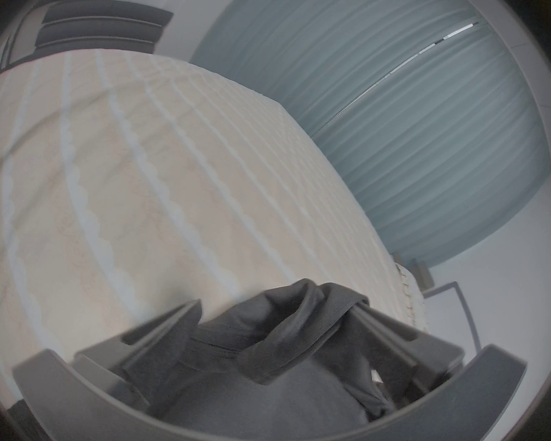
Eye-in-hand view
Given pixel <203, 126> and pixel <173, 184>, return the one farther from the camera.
pixel <203, 126>
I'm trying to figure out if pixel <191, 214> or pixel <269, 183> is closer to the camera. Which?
pixel <191, 214>
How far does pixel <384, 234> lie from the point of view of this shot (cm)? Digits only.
129.9
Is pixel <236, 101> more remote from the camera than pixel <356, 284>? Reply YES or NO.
YES
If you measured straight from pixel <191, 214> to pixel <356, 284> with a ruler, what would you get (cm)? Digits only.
37.8
